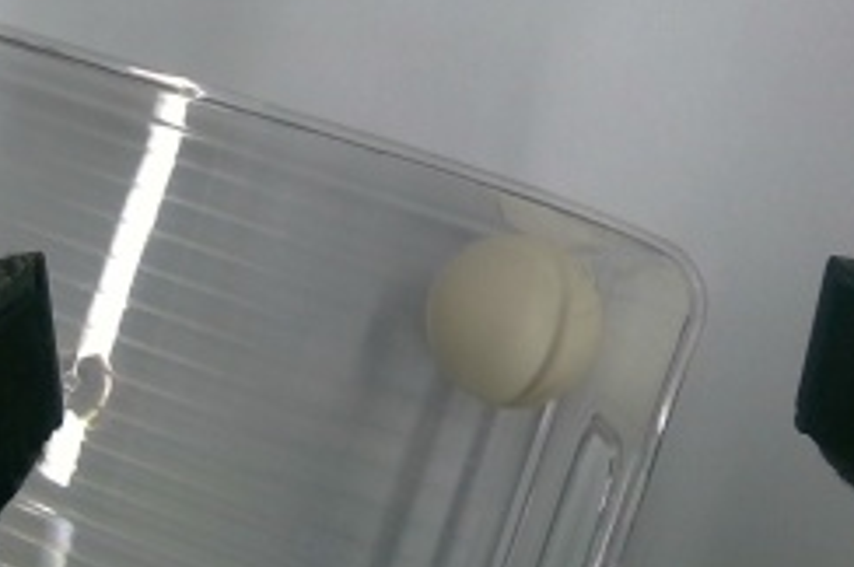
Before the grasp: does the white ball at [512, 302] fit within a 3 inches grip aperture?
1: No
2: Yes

2

